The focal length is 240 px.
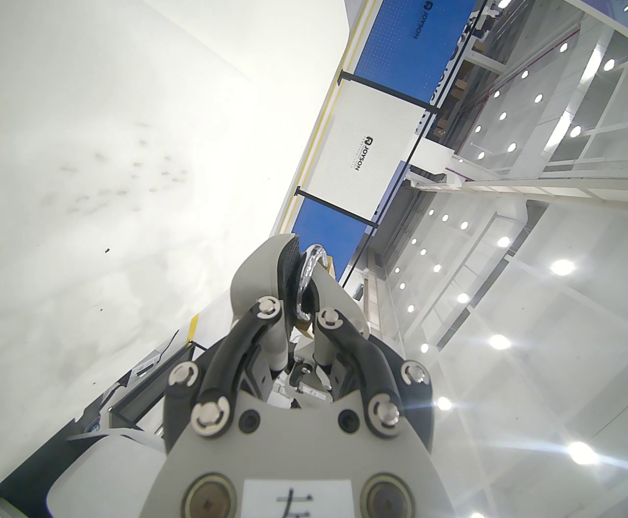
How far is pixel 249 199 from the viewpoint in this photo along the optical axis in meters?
0.42

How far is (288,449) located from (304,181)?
3275mm

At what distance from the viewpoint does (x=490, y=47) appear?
17.608ft

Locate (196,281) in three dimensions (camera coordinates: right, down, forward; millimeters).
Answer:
(-180, 36, 384)

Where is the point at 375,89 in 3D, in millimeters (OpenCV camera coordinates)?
(780, -1914, 2568)

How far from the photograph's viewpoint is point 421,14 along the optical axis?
7.170 feet

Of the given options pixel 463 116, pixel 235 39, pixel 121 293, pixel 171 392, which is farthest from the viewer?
pixel 463 116

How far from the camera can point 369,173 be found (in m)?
2.85

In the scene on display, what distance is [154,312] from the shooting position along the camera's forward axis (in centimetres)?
31.3

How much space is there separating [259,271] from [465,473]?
18.884 ft

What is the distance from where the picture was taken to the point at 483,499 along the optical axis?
325.0 cm

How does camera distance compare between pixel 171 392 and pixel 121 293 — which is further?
pixel 121 293

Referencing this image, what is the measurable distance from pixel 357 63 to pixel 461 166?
423.1 centimetres

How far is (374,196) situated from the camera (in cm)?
291.8

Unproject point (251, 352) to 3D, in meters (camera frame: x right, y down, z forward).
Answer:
(-0.018, 0.032, 0.080)

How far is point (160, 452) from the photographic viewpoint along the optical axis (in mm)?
403

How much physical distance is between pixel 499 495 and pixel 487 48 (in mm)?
9403

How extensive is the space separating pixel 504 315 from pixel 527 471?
2.40m

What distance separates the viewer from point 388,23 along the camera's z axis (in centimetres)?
229.9

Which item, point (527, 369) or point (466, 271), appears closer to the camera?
point (527, 369)

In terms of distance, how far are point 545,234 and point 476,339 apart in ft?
7.42

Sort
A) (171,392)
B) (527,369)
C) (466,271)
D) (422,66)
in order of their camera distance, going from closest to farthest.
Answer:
(171,392) < (422,66) < (527,369) < (466,271)

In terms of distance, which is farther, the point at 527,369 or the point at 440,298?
the point at 440,298
